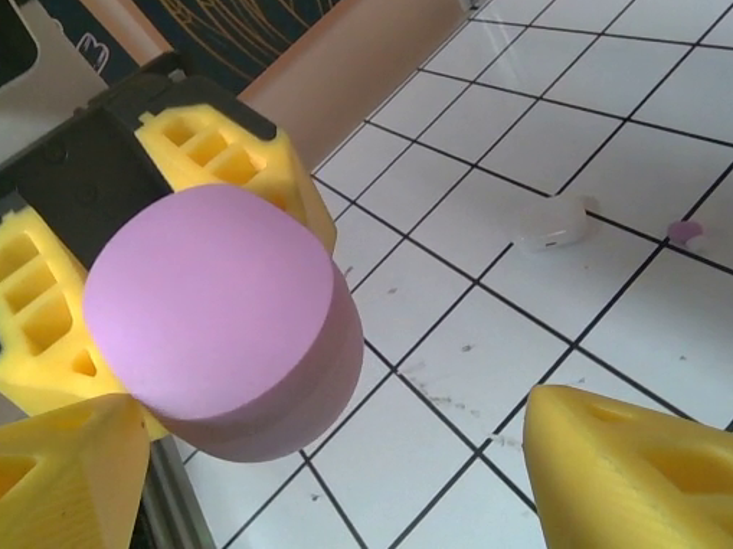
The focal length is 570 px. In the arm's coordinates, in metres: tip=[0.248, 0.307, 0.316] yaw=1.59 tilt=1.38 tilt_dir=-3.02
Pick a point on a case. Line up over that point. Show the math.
Case: pixel (223, 319)
Spot straight below the gripper: (336, 419)
Offset right in the image ≈ -0.007 m
Offset up in the image ≈ 0.007 m
Image right, in the arm's axes = (cos(yaw), sin(yaw)) = (cos(1.59), sin(1.59)) = (-0.019, 1.000)
Image up, in the arm's axes = (-sin(yaw), cos(yaw)) = (-1.000, -0.019)
Move = offset right × image right + offset up × image up = -0.007 × (-0.019, 1.000) + 0.007 × (-1.000, -0.019) = (-0.007, -0.007) m
New position = tip + move = (0.248, 0.307) + (-0.007, -0.007) = (0.241, 0.300) m
Distance to move = √((-0.007)² + (-0.007)²) = 0.010 m
Already lined up (within 0.02 m)? 0.010 < 0.02, so yes
